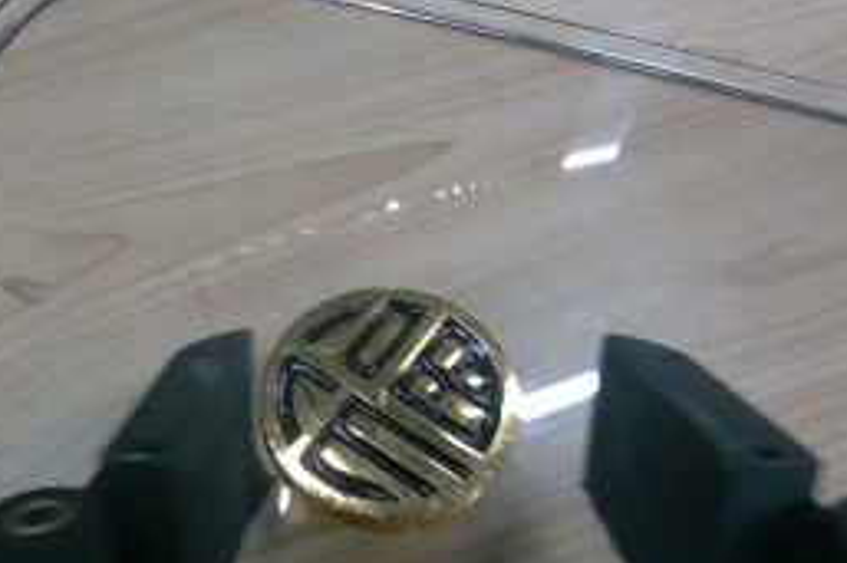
The camera is separated from the gold knob at (393, 406) by 90 mm.
From the image, the width of the gold knob at (393, 406) is estimated at 32 mm.
